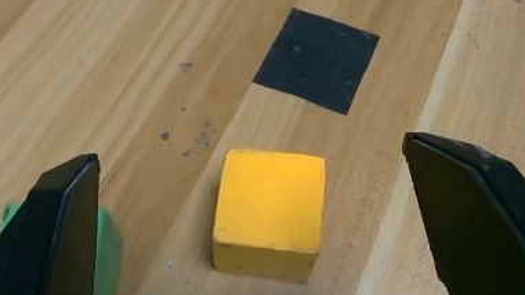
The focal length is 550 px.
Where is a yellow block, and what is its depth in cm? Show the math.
Position in the image: (271, 199)
Edge pixels: (262, 276), (275, 152)
Size in pixels = sqrt((275 - 262)**2 + (276 - 152)**2) = 125 px
True size ~ 4.9 cm
Depth = focal length * true size / size in pixels = 550 * 4.9 / 125 = 21.6 cm
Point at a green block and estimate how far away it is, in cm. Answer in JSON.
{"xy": [108, 258], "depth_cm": 22.2}
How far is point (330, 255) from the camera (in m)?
0.226
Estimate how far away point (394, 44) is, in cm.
27.9
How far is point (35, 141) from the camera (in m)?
0.266
